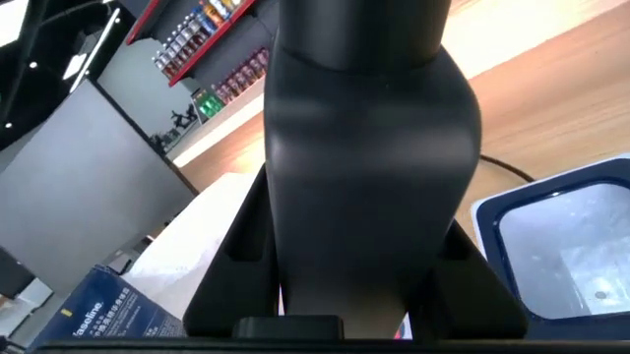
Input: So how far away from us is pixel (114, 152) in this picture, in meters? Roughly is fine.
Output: 0.66m from the camera.
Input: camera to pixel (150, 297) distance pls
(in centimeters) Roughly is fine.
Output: 33cm from the camera.
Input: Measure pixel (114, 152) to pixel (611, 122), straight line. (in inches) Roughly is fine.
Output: Straight line: 30in.
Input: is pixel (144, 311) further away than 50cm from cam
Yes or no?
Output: no
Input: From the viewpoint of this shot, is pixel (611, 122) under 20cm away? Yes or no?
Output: no
